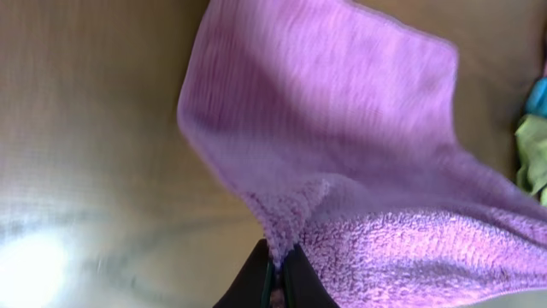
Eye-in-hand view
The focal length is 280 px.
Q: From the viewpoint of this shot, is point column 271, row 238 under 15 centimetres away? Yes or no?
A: yes
